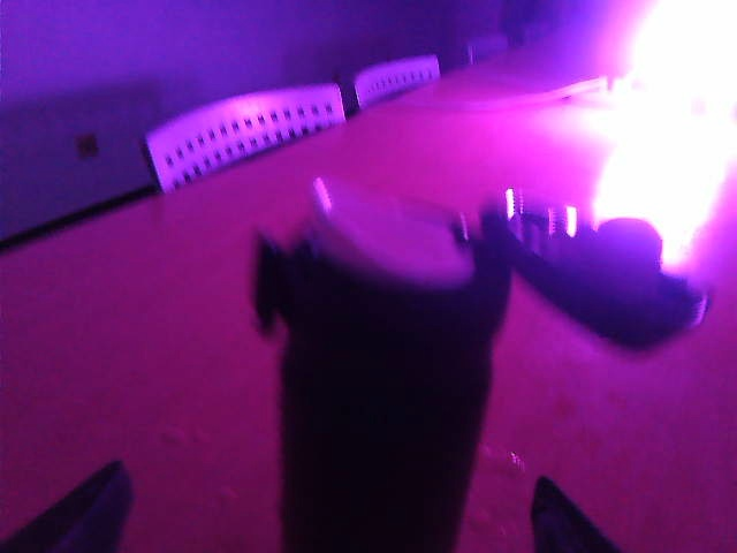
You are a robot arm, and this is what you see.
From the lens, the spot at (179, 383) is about 390 mm away.
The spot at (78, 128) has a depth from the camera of 2105 mm.
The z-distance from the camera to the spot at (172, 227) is 627 mm.
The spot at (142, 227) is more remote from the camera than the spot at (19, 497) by 324 mm.
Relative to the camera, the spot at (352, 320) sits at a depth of 123 mm.
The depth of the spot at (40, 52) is 1899 mm.
